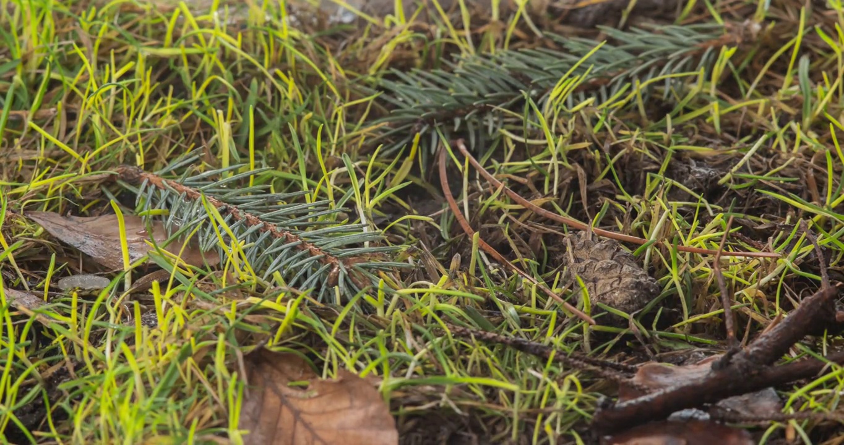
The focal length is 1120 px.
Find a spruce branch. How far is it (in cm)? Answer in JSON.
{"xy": [538, 80], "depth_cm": 39.0}
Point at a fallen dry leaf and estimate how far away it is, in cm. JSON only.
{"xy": [109, 237], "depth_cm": 34.7}
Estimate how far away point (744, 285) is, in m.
0.333
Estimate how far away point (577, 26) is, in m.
0.435
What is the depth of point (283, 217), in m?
0.338
